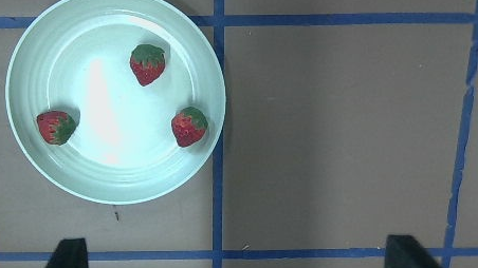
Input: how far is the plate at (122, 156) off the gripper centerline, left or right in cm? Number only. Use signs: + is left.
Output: +9.4
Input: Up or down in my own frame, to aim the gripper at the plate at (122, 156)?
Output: down
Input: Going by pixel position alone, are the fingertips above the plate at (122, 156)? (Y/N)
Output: N.
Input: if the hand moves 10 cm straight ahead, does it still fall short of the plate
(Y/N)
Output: Y.
